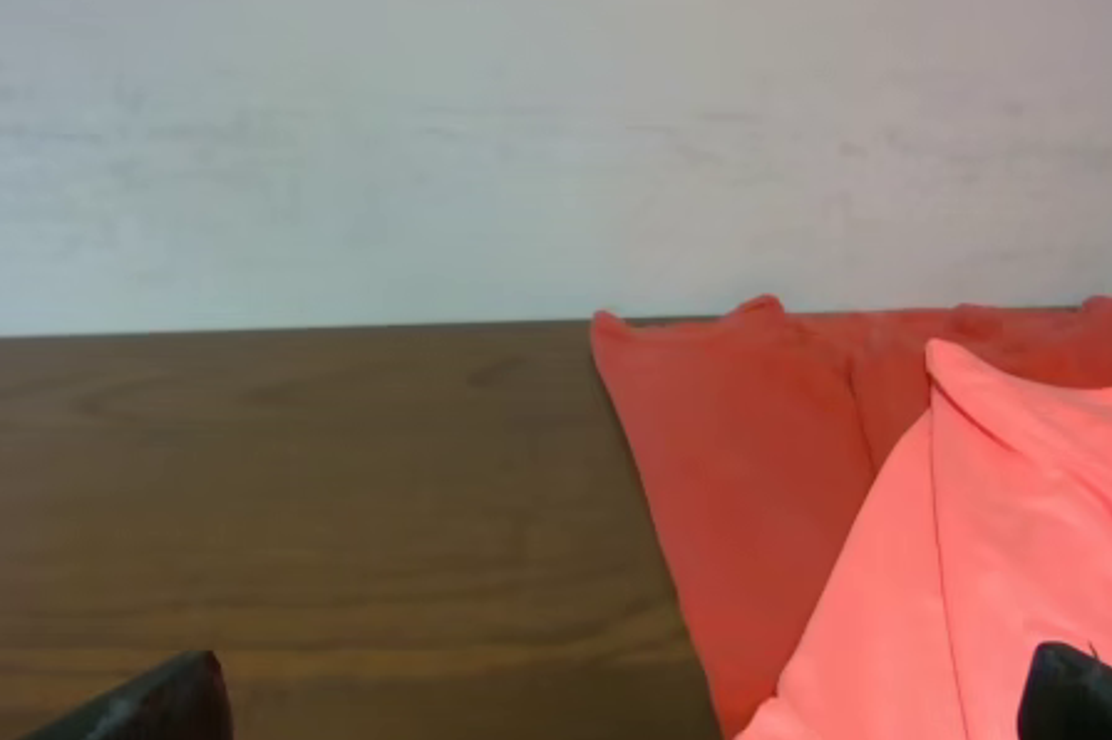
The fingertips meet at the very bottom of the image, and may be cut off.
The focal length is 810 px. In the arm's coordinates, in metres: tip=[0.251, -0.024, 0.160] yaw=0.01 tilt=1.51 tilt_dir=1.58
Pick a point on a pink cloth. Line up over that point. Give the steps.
Pink cloth: pixel (1085, 520)
Going straight down, the gripper lands: below the image
Offset right in the image ≈ 0.228 m
Offset up in the image ≈ 0.257 m
Image right, in the arm's axes = (cos(yaw), sin(yaw)) = (cos(0.01), sin(0.01)) = (1.000, 0.010)
Image up, in the arm's axes = (-sin(yaw), cos(yaw)) = (-0.010, 1.000)
Move = offset right · image right + offset up · image up = 0.228 · (1.000, 0.010) + 0.257 · (-0.010, 1.000) = (0.225, 0.259) m
Goal = tip + move = (0.251, -0.024) + (0.225, 0.259) = (0.476, 0.235) m
Distance to move = √(0.225² + 0.259²) = 0.343 m
Lined up before the move (within 0.02 m)? 0.343 ≥ 0.02, so no
